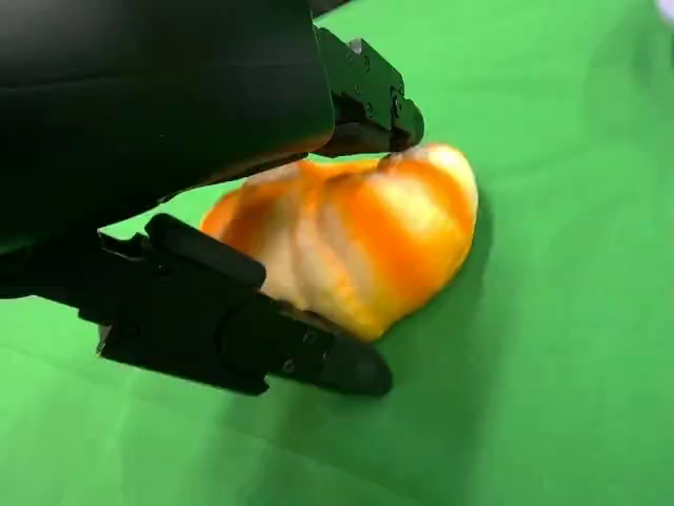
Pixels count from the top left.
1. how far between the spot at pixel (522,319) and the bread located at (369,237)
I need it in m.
around 0.06 meters
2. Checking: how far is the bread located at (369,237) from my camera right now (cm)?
around 13 centimeters
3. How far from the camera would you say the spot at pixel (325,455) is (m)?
around 0.14 meters
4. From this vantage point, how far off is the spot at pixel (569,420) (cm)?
around 11 centimeters
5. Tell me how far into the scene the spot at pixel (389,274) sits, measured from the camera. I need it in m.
around 0.13 meters
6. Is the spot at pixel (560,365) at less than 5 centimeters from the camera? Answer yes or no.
no
